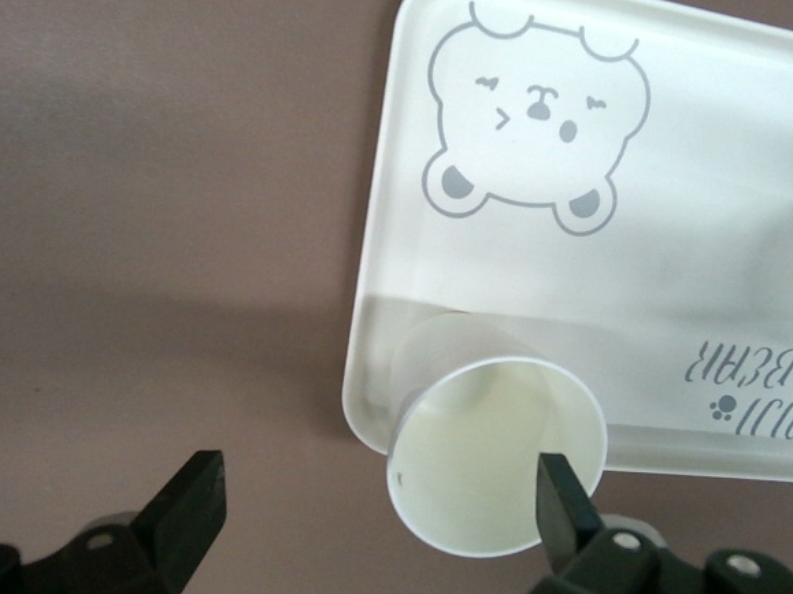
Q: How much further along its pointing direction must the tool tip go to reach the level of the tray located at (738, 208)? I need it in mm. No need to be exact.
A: 105 millimeters.
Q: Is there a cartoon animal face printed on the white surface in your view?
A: Yes, a gray outline of a bear's face is printed on it.
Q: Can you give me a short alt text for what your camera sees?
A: White cup on the edge of a bear-print tray
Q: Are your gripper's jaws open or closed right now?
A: Open, with jaws spread apart
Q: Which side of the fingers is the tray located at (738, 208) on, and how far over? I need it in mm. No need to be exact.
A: 171 millimeters to the right.
